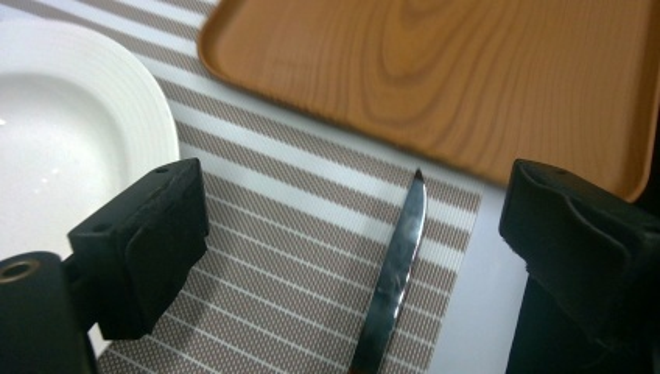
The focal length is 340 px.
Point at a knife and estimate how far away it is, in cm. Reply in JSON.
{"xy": [393, 281], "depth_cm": 16.4}
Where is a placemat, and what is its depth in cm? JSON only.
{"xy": [312, 257], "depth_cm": 17.2}
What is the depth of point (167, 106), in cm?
16.5
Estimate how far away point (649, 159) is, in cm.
17.5
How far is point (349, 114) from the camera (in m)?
0.197
